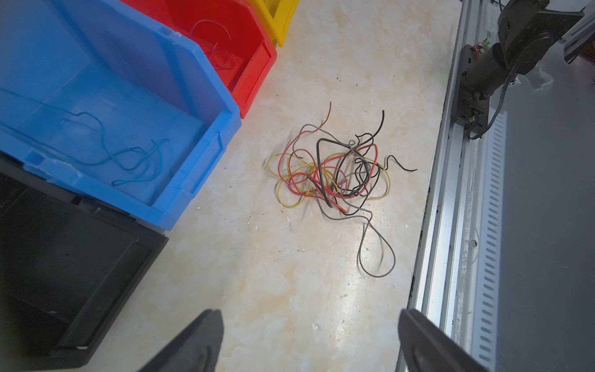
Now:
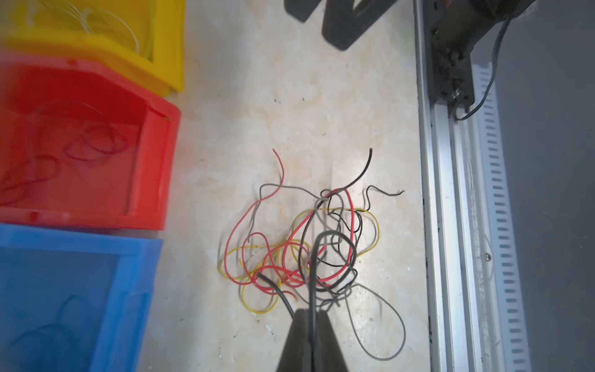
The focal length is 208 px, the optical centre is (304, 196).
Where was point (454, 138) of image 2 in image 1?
[465, 151]
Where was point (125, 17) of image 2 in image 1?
out of view
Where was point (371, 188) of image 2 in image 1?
[391, 157]
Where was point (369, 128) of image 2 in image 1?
[399, 120]
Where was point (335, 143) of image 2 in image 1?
[372, 120]
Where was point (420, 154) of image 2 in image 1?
[435, 152]
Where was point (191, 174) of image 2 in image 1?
[267, 100]
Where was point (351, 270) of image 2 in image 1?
[361, 207]
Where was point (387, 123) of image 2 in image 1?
[414, 121]
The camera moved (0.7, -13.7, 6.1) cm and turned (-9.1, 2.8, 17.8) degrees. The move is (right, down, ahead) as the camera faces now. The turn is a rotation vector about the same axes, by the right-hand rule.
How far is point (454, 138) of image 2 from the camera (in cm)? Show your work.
Match in image 1: (465, 151)
Lens distortion: small
With the camera's turn undone = (465, 151) rotated by (9.1, -2.8, -17.8) degrees = (433, 69)
Parallax in y = 69 − 138 = -69 px
Pixels from centre = 69 − 196 = -127 px
Depth = (focal length × move down − pixels from centre × move ahead) ÷ parallax = (208 × (-13.7) − (-127) × 6.1) ÷ (-69) = (-2849.6 − (-774.7)) ÷ (-69) = -2074.9 ÷ (-69) = 30.1 cm
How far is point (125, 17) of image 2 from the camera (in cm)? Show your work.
Match in image 1: out of view, so can't triangulate
Estimated depth ≈ 23.9 cm
